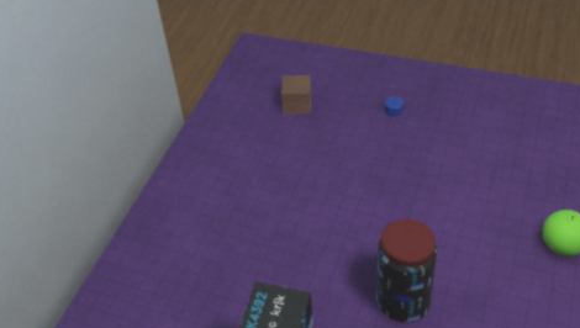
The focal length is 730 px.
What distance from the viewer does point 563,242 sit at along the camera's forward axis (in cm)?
101.6

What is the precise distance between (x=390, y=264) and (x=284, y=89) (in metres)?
0.445

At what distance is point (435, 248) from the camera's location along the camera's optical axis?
906mm

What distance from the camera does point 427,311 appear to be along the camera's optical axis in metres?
0.992

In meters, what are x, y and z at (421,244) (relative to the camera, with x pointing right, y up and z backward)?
(0.157, -0.097, -0.904)

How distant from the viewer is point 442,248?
1.069 metres

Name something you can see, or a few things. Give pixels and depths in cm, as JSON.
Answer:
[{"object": "jar", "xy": [405, 270], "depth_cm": 90.2}, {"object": "cube", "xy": [296, 94], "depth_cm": 124.4}]

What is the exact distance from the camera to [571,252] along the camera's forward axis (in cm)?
102.1

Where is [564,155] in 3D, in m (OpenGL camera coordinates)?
(0.423, 0.014, -1.176)

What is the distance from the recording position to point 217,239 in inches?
43.32

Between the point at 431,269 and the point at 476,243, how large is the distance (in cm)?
18.2

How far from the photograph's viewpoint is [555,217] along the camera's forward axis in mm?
1030

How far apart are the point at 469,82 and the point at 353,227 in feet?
1.254

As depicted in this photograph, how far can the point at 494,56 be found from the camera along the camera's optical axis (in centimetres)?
245.5
